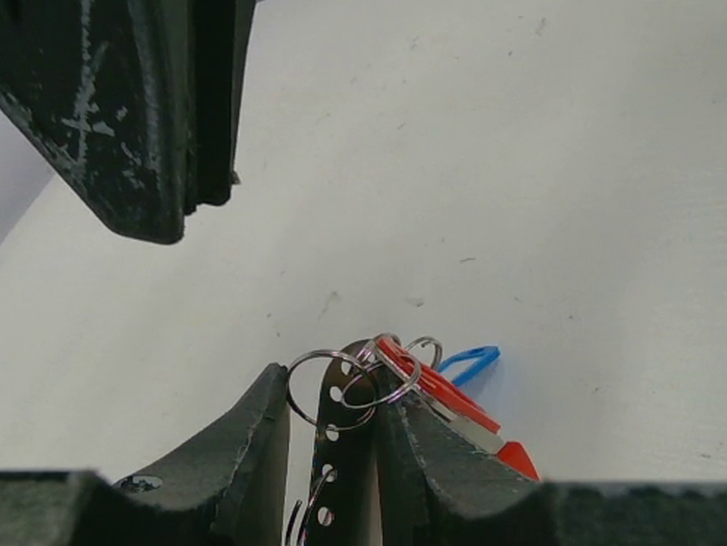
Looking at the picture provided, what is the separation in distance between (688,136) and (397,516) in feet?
0.738

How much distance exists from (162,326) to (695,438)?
0.921 ft

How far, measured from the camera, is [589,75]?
302mm

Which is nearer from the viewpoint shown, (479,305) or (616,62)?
(479,305)

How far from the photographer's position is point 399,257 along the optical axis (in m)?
0.283

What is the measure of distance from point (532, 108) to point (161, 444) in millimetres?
257

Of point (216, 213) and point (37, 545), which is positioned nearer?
point (37, 545)

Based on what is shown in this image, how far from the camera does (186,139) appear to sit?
85 millimetres

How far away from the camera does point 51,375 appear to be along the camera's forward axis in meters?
0.368

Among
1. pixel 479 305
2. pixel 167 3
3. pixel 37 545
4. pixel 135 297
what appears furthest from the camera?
pixel 135 297

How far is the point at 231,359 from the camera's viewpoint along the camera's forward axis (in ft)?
0.969

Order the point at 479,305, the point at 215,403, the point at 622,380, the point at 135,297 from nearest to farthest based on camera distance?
the point at 622,380 < the point at 479,305 < the point at 215,403 < the point at 135,297

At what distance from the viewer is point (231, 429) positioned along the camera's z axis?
0.096 metres

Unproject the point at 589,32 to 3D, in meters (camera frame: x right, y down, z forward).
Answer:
(0.123, -0.130, 0.324)

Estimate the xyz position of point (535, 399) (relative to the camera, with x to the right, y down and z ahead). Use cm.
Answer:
(6.1, 4.5, 20.5)

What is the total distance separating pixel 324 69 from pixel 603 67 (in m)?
0.221

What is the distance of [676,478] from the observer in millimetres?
170

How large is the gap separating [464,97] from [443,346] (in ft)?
0.558

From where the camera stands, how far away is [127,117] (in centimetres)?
7.9

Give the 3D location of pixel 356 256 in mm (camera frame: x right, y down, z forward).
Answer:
(-4, -8, 299)

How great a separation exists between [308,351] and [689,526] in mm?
246

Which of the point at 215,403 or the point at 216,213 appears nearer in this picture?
the point at 215,403

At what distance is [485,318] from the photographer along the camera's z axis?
23.7 centimetres
